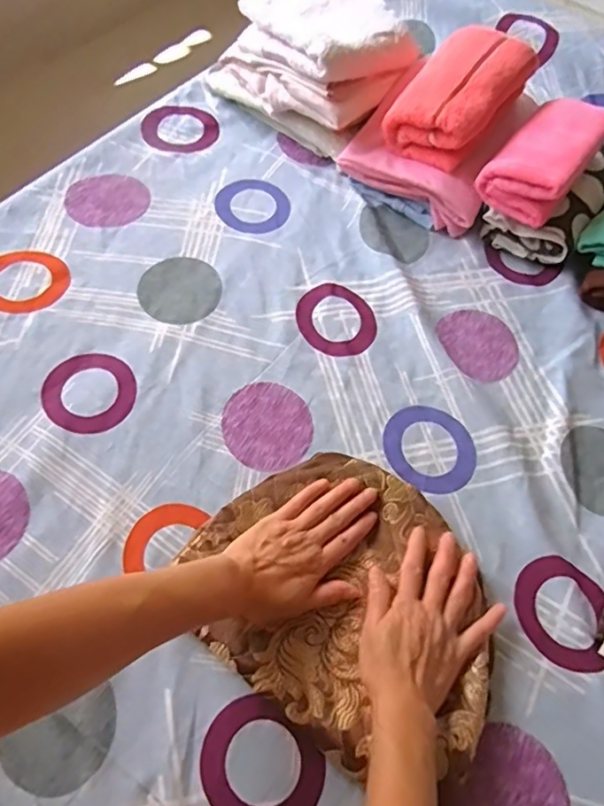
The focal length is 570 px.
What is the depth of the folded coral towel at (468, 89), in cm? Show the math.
Edges: (509, 36), (404, 156)
Physical span: about 19.5 cm
Span in pixels = sqrt((509 - 404)^2 + (156 - 36)^2) = 159 px
Depth = focal length * physical span / span in pixels = 570 * 19.5 / 159 = 69.9 cm
